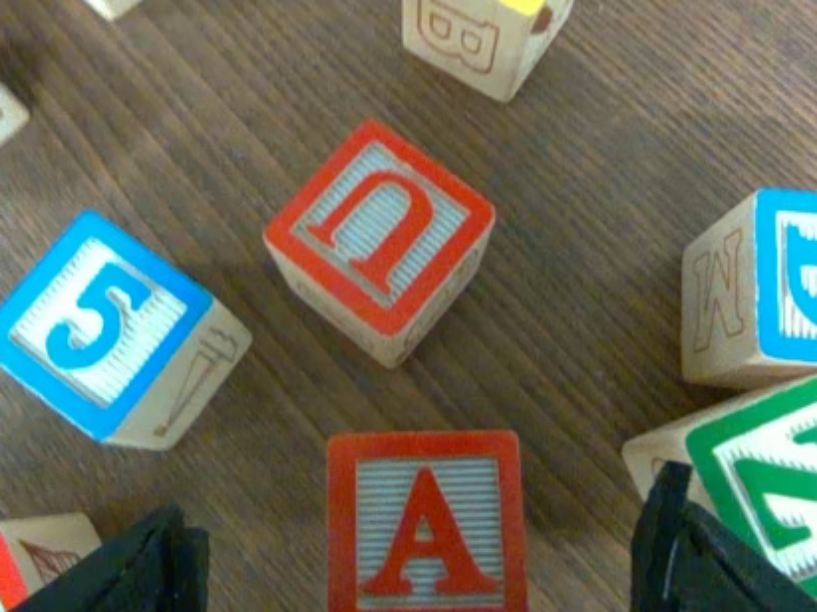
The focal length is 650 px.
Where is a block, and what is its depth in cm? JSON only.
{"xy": [116, 338], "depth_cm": 10.7}
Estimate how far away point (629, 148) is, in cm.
14.7
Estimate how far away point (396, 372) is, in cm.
13.5
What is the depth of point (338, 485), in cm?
10.0
